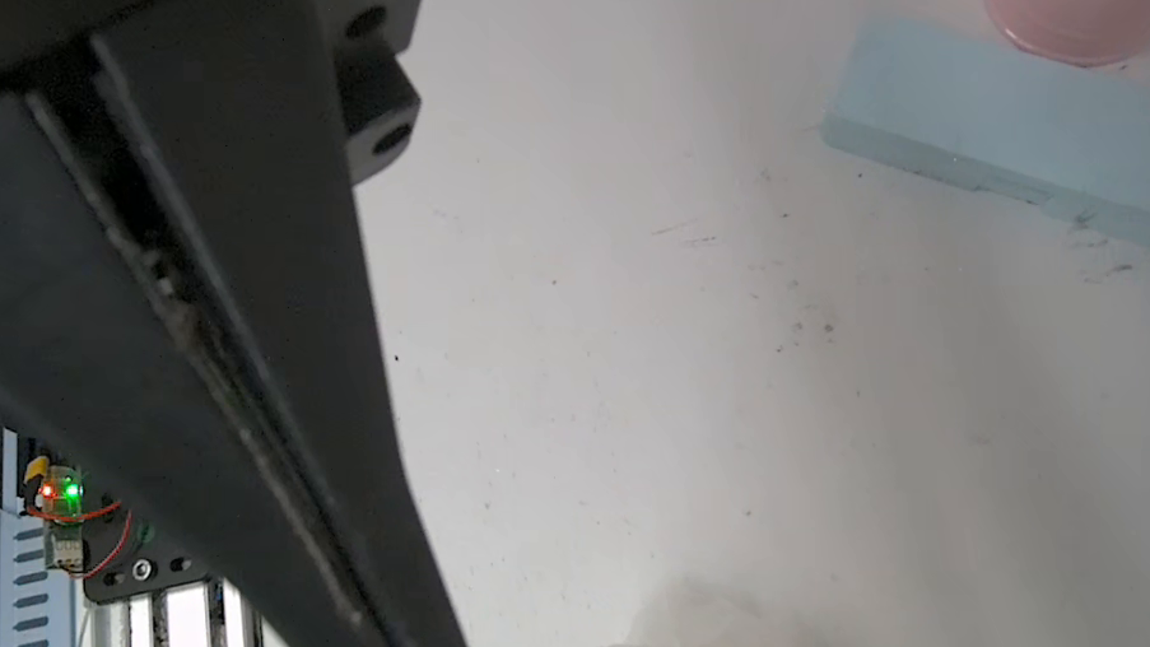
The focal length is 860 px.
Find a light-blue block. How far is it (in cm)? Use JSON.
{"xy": [1149, 166], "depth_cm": 41.2}
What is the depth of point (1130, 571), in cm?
38.0
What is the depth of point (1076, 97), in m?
0.430
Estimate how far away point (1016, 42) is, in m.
0.464
